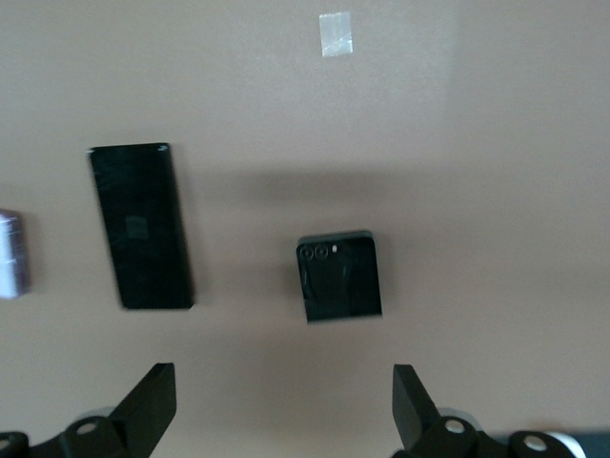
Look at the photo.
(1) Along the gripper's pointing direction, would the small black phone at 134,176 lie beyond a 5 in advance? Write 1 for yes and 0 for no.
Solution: 1
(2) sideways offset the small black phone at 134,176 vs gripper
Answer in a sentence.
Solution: In the left-right direction, the small black phone at 134,176 is displaced from the claw by 0.142 m to the left.
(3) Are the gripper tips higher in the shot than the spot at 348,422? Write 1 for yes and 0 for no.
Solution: 1.
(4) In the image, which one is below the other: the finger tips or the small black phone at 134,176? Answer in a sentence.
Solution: In the image, the finger tips are below the small black phone at 134,176.
